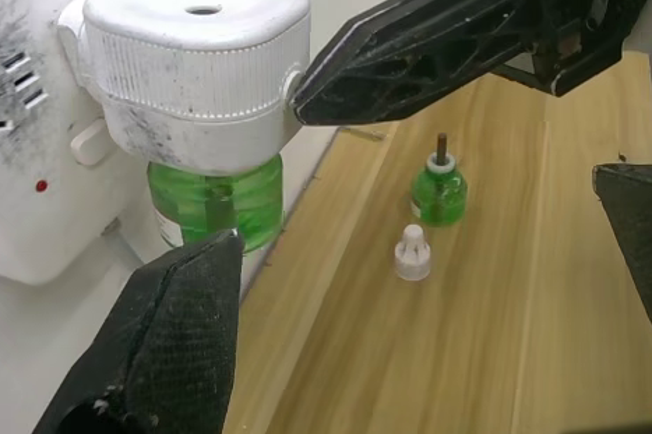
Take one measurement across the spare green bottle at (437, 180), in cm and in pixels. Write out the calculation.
True size ~ 4.0 cm
Edge pixels: (412, 180), (465, 180)
Apparent size = 465 - 412 = 53 px
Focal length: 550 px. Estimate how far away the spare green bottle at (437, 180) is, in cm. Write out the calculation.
Depth = focal length * true size / apparent size = 550 * 4.0 / 53 = 41.5 cm
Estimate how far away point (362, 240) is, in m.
0.415
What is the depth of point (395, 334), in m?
0.357
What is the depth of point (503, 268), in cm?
40.0
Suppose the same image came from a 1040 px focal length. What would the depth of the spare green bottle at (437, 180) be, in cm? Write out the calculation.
Depth = focal length * true size / apparent size = 1040 * 4.0 / 53 = 78.5 cm
